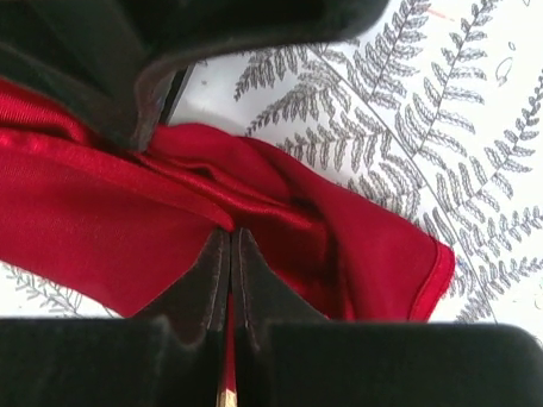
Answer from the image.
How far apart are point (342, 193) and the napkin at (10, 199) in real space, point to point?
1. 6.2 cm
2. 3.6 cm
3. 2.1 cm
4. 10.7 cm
4. 10.7 cm
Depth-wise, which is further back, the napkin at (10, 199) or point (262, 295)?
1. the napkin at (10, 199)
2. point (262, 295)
1. the napkin at (10, 199)
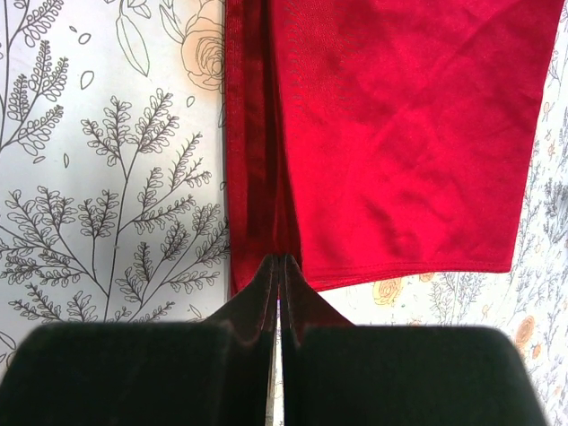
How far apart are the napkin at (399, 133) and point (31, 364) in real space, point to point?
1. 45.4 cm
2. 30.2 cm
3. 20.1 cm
3. 20.1 cm
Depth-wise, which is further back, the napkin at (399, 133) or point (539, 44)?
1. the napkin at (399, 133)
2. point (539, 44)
2. point (539, 44)
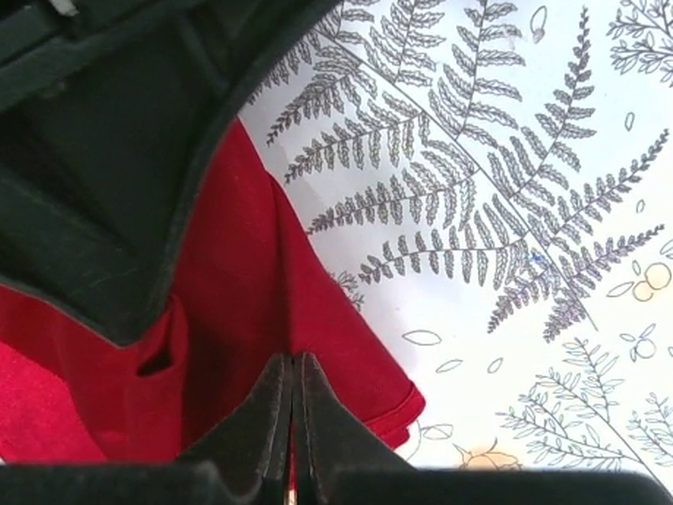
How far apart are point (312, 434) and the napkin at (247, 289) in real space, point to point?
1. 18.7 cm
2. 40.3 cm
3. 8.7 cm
3. 8.7 cm
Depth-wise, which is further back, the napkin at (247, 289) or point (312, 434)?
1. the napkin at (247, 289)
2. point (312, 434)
1. the napkin at (247, 289)
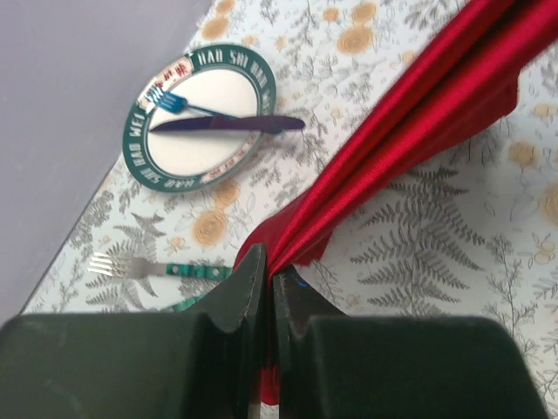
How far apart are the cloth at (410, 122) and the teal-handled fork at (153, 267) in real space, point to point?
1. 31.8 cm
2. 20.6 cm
1. 31.8 cm
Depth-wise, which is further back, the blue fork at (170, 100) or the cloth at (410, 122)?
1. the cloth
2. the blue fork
2. the blue fork
